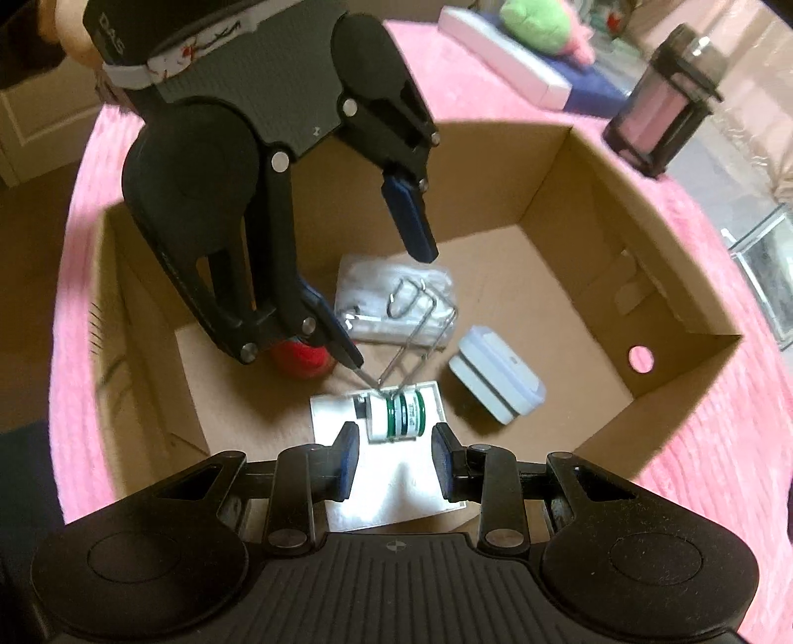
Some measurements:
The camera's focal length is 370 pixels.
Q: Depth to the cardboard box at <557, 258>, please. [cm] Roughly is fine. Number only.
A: 29
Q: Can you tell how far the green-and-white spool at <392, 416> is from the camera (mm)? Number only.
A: 204
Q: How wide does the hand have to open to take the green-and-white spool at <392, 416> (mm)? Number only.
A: 33
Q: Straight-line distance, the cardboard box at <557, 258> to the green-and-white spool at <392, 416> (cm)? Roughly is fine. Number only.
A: 20
